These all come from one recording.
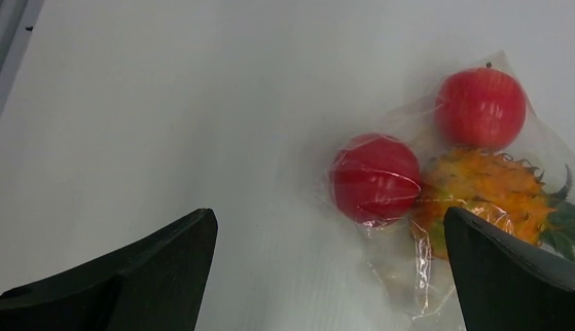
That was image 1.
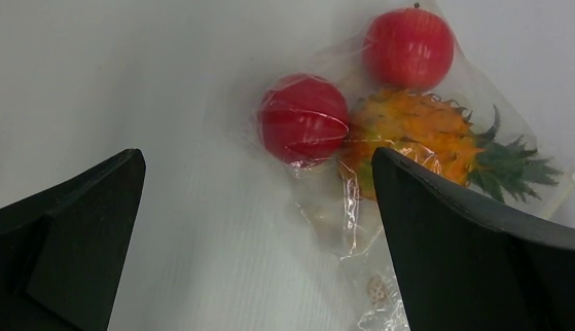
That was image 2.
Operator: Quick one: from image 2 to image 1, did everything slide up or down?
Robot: down
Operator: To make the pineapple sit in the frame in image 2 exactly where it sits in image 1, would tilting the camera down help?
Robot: no
